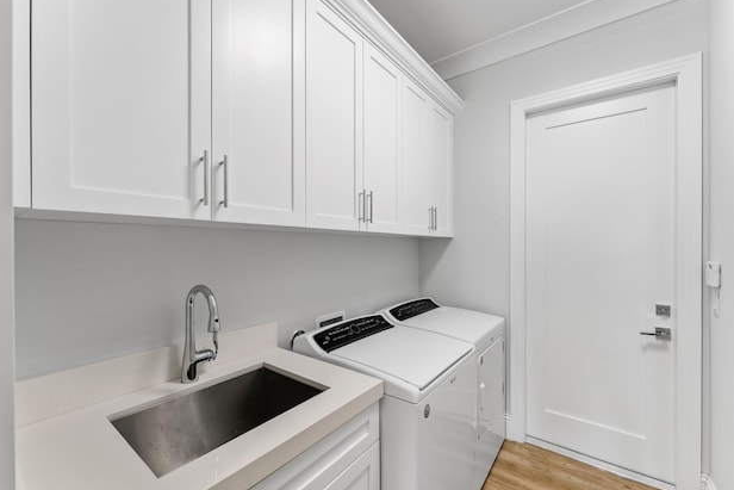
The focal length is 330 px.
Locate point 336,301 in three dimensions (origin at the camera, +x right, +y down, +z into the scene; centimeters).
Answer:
(-17, 32, 186)

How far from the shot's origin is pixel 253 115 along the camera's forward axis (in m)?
1.05

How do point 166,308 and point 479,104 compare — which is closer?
point 166,308

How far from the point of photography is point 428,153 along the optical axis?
2.09 meters

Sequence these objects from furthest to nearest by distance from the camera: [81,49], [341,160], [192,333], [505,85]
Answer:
[505,85], [341,160], [192,333], [81,49]

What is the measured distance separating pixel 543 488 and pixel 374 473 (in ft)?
3.98

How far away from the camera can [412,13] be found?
1.95 meters

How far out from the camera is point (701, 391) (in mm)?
1618

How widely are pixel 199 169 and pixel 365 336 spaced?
3.64 ft

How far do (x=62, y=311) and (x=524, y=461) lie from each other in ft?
7.77

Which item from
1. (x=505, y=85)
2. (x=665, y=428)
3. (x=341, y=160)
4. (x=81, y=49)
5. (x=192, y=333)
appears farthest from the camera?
(x=505, y=85)

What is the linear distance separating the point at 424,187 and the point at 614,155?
1.10m

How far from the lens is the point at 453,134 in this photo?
2432 mm

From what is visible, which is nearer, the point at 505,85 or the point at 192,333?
the point at 192,333

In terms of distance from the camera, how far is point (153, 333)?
3.74ft

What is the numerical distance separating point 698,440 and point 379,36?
2.54m

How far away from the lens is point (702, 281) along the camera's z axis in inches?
63.9

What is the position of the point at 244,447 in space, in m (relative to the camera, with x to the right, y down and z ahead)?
(-0.29, 0.48, 0.79)

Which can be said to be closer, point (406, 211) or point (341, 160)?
point (341, 160)

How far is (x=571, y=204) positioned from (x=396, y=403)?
1670 millimetres

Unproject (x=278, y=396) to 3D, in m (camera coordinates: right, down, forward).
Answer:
(-0.34, 0.59, 1.28)

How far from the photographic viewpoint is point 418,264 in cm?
264

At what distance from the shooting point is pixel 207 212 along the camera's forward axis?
938mm
